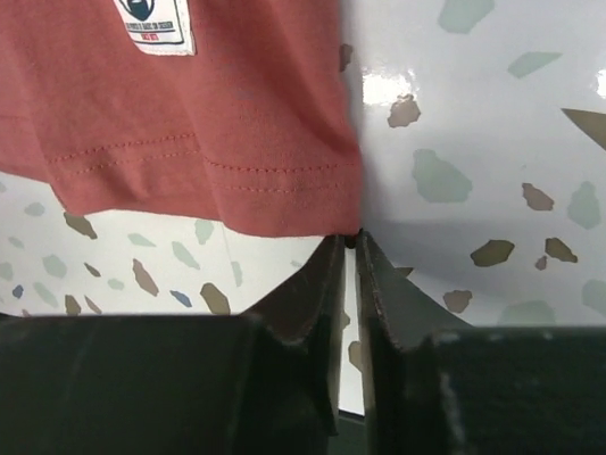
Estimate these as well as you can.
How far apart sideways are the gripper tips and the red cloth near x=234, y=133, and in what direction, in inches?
From here, 1.3 inches left.
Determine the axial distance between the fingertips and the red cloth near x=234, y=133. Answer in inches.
Looks like 0.6 inches.
